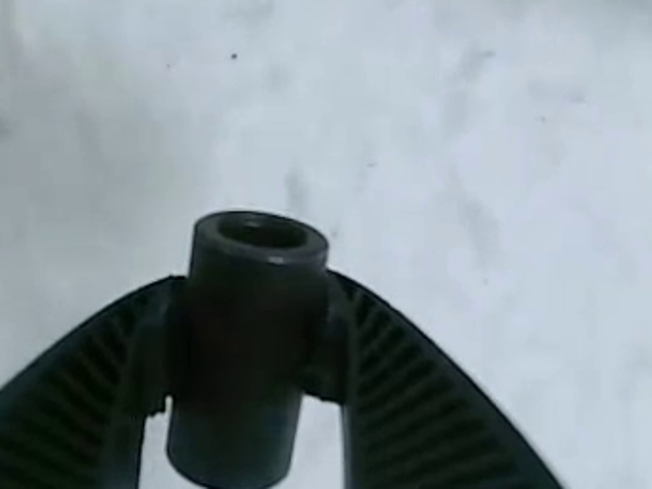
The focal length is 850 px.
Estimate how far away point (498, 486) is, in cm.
8.9
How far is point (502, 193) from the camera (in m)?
0.175
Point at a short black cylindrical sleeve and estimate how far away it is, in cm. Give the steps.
Location: (244, 379)
Edges: (216, 487), (271, 215)
Span in the image = √((271 - 216)² + (487 - 215)²) = 278 px
Real span ≈ 4.0 cm
Distance = focal length × real span / span in the image = 850 × 4.0 / 278 = 12.2 cm
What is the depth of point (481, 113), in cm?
17.4
